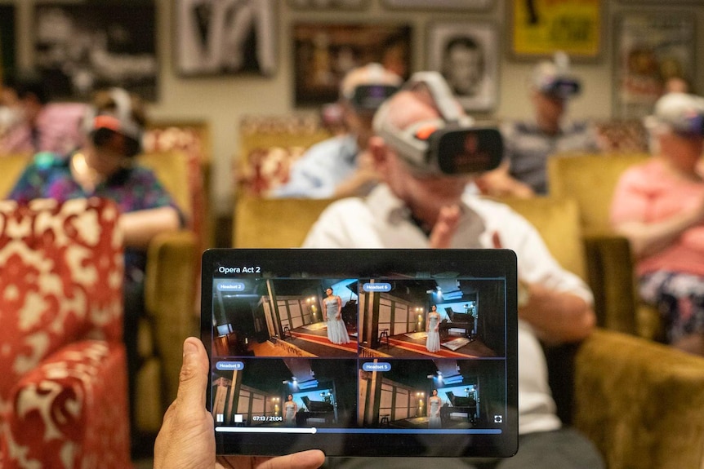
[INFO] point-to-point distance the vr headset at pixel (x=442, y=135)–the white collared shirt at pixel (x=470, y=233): 0.24 metres
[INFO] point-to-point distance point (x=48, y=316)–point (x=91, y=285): 0.11 metres
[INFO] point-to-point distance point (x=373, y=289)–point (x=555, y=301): 0.73 metres
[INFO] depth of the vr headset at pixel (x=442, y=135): 2.07 metres
